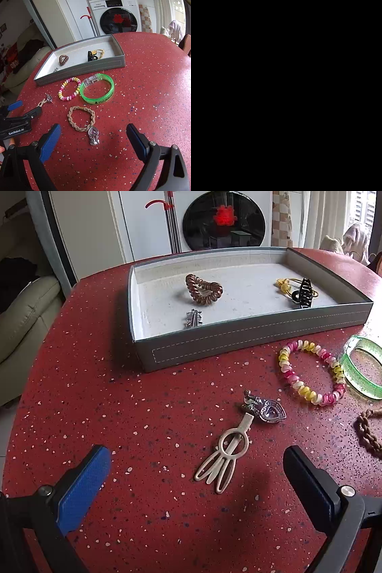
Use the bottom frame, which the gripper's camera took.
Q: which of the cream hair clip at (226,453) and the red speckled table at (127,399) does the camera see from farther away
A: The red speckled table.
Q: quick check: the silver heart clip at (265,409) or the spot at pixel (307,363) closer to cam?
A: The silver heart clip at (265,409).
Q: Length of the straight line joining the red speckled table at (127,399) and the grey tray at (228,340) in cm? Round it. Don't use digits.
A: Ten centimetres.
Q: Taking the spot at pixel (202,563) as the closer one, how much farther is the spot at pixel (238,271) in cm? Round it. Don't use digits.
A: Twenty-one centimetres.
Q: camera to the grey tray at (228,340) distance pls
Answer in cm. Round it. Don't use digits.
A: Seventeen centimetres.
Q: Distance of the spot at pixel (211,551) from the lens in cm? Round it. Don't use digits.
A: Nine centimetres.
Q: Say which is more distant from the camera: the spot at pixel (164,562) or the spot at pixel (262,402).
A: The spot at pixel (262,402).
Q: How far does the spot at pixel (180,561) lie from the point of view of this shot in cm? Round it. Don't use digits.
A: Nine centimetres.
